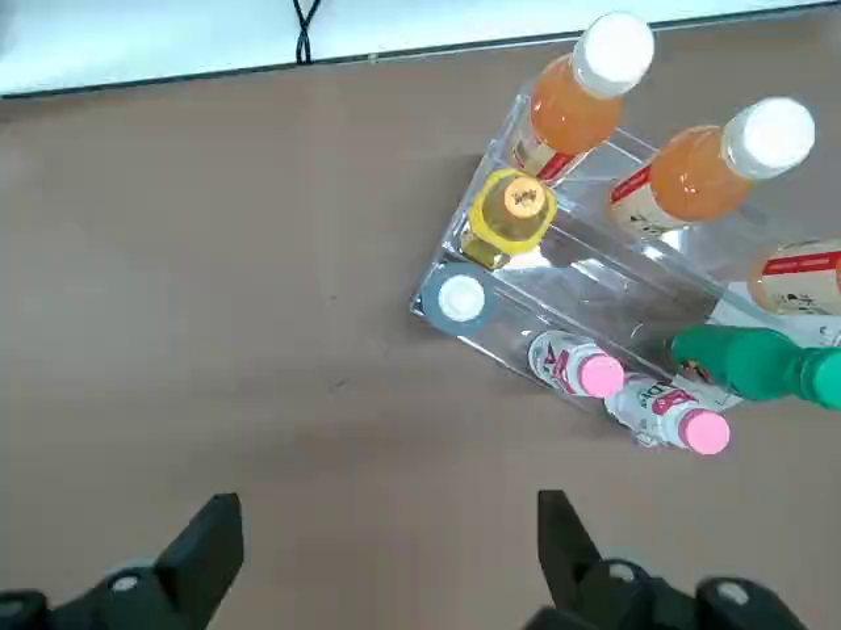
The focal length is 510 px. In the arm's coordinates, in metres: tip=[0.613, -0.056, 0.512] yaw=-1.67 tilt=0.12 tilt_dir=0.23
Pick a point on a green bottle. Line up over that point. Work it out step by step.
Green bottle: pixel (754, 361)
Spot straight below the gripper: (432, 358)
Error right in the image ≈ 0.275 m
Error up in the image ≈ 0.014 m
Image right, in the arm's axes = (cos(yaw), sin(yaw)) = (cos(-1.67), sin(-1.67)) = (-0.099, -0.995)
Image up, in the arm's axes = (-sin(yaw), cos(yaw)) = (0.995, -0.099)
Move = error right × image right + error up × image up = 0.275 × (-0.099, -0.995) + 0.014 × (0.995, -0.099) = (-0.013, -0.275) m
Target = tip + move = (0.613, -0.056) + (-0.013, -0.275) = (0.600, -0.331) m
Length of the move = √((-0.013)² + (-0.275)²) = 0.275 m
Lined up already (within 0.02 m)? 0.275 ≥ 0.02, so no
